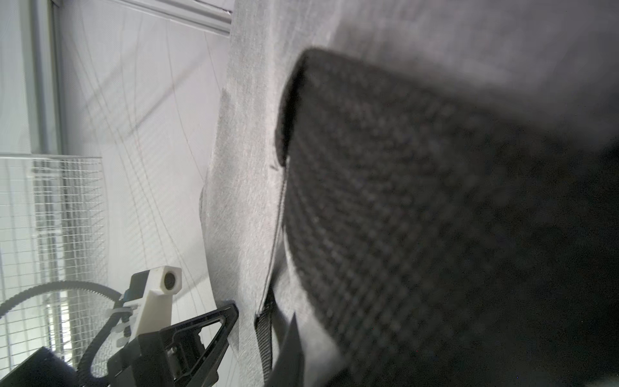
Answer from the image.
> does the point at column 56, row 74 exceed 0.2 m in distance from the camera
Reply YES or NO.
YES.
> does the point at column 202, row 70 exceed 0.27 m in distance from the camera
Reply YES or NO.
YES.
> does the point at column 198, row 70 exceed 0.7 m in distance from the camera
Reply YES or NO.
NO.
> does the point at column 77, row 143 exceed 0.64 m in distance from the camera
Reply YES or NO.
NO.
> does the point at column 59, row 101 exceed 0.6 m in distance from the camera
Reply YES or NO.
NO.
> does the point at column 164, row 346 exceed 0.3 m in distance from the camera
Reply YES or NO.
NO.
